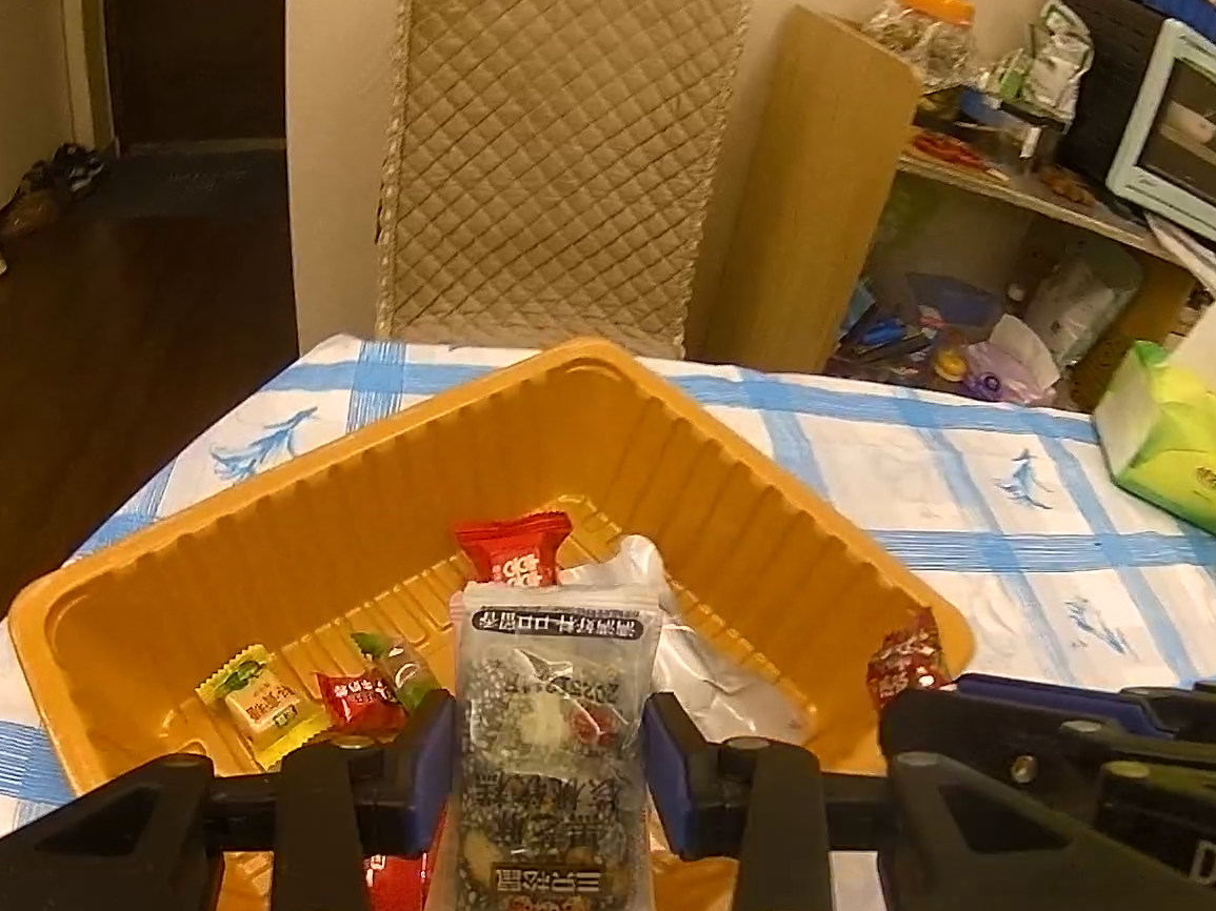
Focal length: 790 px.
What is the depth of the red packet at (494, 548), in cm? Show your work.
Physical size: about 4.1 cm
Edges: (459, 548), (559, 548)
Apparent size = 559 - 459 = 100 px
Depth = focal length * physical size / apparent size = 790 * 4.1 / 100 = 32.4 cm
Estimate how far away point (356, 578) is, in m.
0.30
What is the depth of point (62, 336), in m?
1.63
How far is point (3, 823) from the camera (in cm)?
22.0
